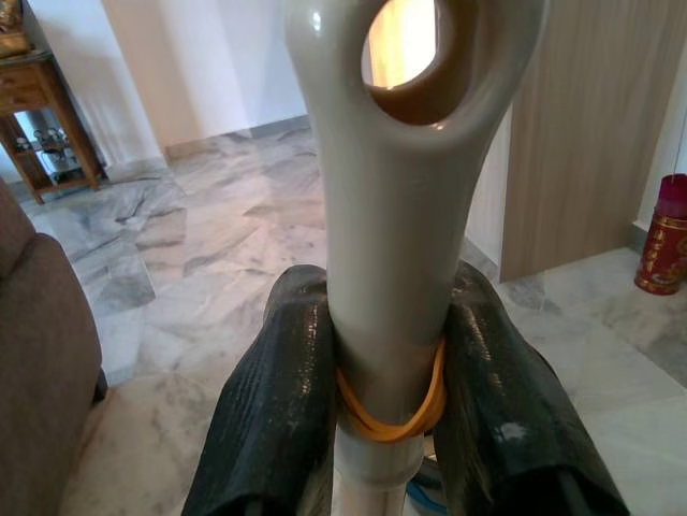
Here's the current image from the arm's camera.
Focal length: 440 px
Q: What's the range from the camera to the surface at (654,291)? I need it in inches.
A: About 44.2 inches
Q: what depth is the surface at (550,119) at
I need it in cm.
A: About 100.8 centimetres
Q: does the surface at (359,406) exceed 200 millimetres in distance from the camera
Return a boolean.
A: False
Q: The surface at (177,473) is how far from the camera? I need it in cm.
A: About 90.6 centimetres
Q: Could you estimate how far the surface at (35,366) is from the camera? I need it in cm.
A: About 83.8 centimetres
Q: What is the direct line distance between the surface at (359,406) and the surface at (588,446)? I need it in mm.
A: About 35 millimetres
